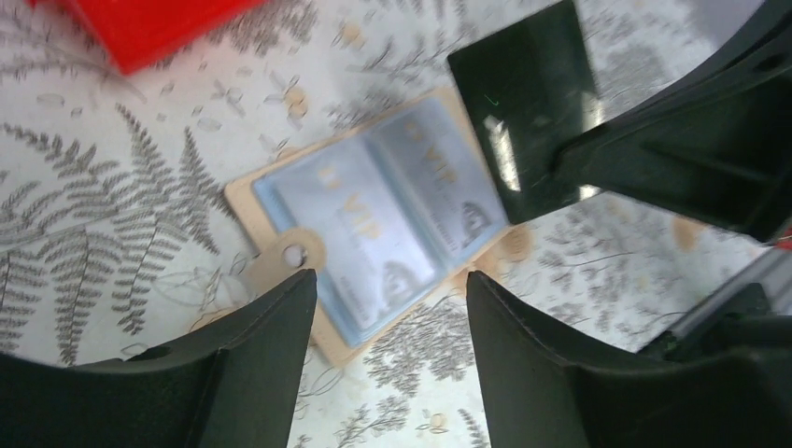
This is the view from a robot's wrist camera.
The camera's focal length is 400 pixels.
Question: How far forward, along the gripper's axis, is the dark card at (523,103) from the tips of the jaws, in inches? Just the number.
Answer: 2.7

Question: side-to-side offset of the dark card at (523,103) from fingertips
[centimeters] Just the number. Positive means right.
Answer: 5.5

